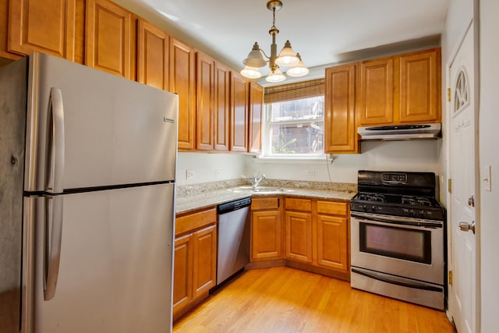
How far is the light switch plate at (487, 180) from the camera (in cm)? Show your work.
Edge pixels: (487, 165), (488, 191)
Real span ≈ 11.5 cm
Span in pixels = sqrt((488 - 487)^2 + (191 - 165)^2) = 26 px
Focal length ≈ 250 px
Depth = focal length * real span / span in pixels = 250 * 11.5 / 26 = 110.6 cm
